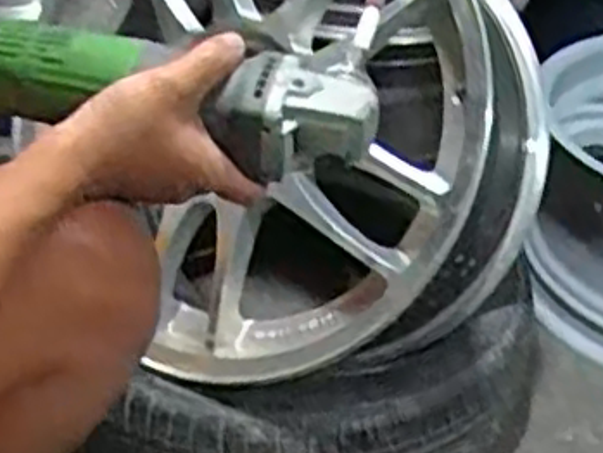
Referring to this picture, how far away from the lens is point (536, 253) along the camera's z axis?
44.77 inches

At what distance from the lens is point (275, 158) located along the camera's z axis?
0.627m

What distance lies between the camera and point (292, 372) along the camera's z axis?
2.844ft

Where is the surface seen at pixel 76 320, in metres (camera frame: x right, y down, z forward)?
(-0.130, 0.055, 0.623)

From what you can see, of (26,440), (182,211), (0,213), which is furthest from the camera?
(182,211)

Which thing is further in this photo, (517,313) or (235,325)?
(517,313)

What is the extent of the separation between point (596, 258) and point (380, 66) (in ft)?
1.333

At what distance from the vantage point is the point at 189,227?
0.948 meters

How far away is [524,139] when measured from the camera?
3.220 feet

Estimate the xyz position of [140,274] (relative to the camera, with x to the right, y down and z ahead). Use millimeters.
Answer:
(-98, 29, 653)

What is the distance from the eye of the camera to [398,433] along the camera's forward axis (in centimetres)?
92.2

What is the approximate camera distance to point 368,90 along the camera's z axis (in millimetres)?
650

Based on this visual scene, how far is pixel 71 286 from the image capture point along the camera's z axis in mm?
613

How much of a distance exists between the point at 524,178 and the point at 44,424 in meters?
0.522

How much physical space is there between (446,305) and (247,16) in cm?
33.0

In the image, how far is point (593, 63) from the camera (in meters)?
1.371

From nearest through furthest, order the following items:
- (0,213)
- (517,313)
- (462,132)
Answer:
(0,213) < (462,132) < (517,313)

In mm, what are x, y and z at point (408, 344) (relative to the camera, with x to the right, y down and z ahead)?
(104, 115, 1020)

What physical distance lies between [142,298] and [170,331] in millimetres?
306

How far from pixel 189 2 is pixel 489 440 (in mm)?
528

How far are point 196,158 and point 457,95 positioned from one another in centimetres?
30.5

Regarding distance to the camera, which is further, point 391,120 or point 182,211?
point 391,120

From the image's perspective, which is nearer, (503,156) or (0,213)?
(0,213)
